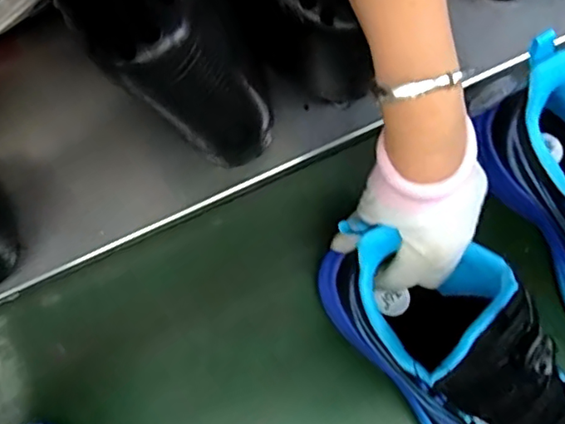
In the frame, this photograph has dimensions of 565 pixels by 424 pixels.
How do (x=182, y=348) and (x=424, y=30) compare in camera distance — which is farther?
(x=182, y=348)

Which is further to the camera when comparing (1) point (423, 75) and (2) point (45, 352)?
(2) point (45, 352)

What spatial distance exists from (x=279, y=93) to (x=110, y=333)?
0.767ft

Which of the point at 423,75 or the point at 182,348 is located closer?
the point at 423,75

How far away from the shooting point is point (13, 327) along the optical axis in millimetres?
448

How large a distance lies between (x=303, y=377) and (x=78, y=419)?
171 millimetres

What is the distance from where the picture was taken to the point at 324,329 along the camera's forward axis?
1.497 feet

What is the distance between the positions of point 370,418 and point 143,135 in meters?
0.335

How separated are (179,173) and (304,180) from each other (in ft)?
0.532

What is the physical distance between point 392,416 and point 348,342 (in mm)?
62

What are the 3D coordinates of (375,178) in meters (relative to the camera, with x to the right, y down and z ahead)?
(0.057, -0.021, 0.358)

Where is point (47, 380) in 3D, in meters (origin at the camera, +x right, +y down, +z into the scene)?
(-0.179, 0.127, 0.441)

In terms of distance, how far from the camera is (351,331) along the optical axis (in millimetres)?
432

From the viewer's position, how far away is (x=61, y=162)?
555 mm

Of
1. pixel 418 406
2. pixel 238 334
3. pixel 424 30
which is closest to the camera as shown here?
pixel 424 30

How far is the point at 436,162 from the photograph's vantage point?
324 mm

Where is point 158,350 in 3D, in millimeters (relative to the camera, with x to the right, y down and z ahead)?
(-97, 107, 450)

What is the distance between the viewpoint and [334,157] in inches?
18.07

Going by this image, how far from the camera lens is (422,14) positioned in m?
0.278

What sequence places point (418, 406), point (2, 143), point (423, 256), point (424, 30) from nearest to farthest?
1. point (424, 30)
2. point (423, 256)
3. point (418, 406)
4. point (2, 143)

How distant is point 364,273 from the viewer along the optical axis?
1.221ft

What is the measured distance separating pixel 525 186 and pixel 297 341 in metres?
0.211

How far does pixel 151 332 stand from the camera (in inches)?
17.84
